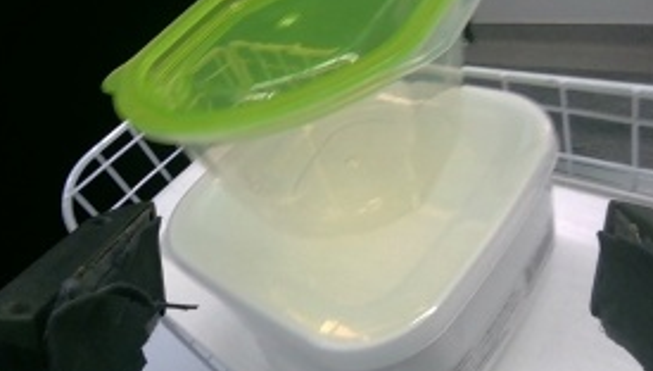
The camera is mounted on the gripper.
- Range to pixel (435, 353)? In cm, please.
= 14.1
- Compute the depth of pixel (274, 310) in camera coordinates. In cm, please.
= 15.3
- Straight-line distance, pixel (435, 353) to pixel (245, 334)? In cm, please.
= 11.5
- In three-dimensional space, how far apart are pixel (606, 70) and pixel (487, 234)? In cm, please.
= 164.7
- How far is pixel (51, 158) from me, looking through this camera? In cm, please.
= 108.0
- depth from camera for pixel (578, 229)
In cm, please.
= 20.6
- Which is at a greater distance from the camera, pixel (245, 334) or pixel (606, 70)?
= pixel (606, 70)
